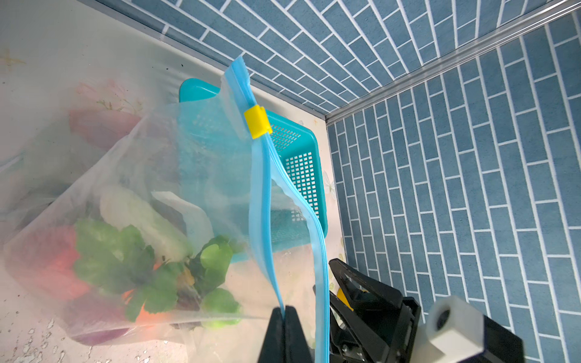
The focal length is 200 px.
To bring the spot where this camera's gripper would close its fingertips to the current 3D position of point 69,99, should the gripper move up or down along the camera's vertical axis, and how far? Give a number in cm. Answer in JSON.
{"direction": "up", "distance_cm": 18.1}

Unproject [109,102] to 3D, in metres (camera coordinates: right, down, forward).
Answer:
(-0.268, -0.140, 0.316)

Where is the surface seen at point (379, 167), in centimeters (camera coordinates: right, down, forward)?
(36.7, -10.7, 77.1)

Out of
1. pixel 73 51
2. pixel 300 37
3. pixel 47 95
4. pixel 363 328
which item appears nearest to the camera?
pixel 363 328

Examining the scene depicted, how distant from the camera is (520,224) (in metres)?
0.540

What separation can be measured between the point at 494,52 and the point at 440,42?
15.2 cm

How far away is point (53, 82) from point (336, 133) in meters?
0.818

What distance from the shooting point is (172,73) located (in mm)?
394

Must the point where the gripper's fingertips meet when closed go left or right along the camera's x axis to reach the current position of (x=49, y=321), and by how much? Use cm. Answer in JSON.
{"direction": "left", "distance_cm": 27.9}

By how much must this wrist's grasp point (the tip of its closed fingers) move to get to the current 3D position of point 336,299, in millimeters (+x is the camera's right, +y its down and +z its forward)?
(59, 52, 127)

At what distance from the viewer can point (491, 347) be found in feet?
0.430

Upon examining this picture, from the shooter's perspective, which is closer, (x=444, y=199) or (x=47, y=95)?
(x=47, y=95)

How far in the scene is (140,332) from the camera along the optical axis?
27.8 cm

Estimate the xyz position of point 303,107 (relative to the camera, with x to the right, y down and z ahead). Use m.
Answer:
(0.078, -0.311, 0.745)

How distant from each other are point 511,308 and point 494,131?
45.8cm

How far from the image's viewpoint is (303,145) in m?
0.530

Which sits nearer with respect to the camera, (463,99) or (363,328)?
(363,328)

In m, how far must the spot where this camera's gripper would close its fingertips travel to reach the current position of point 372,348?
0.142

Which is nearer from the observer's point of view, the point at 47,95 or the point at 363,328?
the point at 363,328

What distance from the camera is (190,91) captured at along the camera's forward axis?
0.988 ft

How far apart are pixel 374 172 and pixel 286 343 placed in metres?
0.806

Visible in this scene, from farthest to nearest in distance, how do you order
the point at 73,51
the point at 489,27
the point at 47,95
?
1. the point at 489,27
2. the point at 73,51
3. the point at 47,95

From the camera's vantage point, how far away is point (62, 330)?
0.816 ft

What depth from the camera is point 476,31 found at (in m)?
0.534

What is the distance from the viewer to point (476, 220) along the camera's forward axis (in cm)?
59.7

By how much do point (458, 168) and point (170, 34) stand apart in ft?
2.698

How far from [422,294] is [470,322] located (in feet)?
2.275
